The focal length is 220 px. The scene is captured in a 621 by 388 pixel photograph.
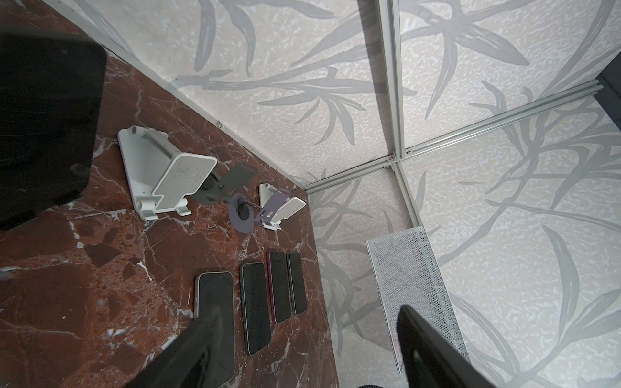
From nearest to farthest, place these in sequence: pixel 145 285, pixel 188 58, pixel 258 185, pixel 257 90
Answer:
pixel 145 285, pixel 188 58, pixel 257 90, pixel 258 185

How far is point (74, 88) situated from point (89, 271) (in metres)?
0.172

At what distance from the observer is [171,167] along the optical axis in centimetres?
25.6

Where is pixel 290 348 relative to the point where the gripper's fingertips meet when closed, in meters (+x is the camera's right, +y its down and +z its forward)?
(-0.042, 0.282, 0.405)

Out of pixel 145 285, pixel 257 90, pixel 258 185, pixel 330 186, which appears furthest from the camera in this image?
pixel 330 186

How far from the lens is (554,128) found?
0.670 m

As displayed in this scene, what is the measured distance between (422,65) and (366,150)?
1.056 ft

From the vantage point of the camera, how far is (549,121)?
0.679m

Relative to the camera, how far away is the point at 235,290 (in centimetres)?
39.9

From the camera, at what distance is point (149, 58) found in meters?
0.371

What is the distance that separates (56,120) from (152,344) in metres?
0.239

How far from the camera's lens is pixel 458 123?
0.724m

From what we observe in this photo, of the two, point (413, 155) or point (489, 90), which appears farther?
point (413, 155)

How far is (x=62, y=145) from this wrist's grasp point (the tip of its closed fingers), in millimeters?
227

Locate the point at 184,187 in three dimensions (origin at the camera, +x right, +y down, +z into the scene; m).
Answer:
(-0.172, -0.008, 0.300)

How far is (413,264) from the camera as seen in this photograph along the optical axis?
2.200 feet

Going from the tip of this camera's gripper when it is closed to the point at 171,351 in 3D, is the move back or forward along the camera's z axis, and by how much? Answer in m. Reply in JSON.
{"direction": "back", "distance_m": 0.027}

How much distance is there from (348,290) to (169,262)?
63.6cm

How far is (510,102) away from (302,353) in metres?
0.906

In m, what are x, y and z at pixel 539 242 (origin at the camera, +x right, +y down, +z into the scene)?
(0.656, 0.131, 0.617)

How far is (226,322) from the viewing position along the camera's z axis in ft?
1.149

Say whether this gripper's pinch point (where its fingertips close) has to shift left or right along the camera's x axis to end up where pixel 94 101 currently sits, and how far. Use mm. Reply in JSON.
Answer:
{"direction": "left", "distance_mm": 170}

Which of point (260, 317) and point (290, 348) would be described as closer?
point (260, 317)

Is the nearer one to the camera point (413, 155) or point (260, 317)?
point (260, 317)

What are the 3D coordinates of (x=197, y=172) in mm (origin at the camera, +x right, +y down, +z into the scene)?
(-154, -27, 298)

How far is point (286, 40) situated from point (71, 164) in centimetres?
35.2

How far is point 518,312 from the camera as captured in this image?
0.597m
